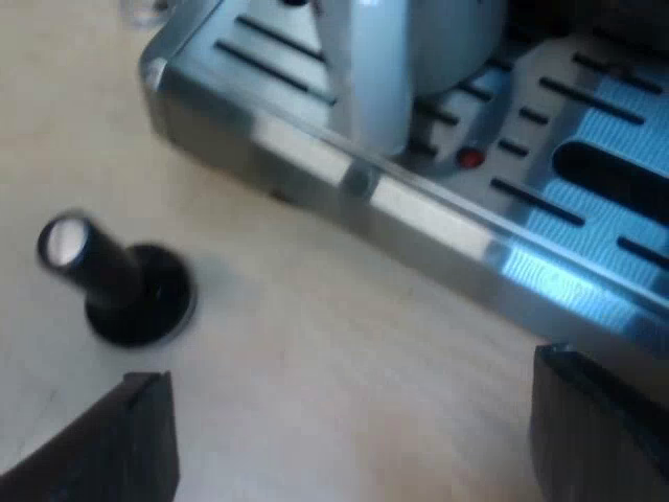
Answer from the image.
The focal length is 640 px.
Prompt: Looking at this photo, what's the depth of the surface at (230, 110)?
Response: I'd say 274 mm.

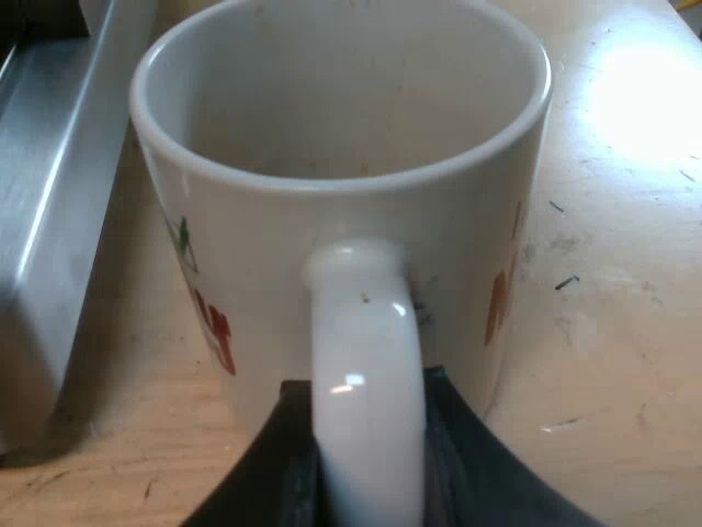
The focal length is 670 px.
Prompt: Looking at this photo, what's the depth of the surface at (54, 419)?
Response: I'd say 188 mm.

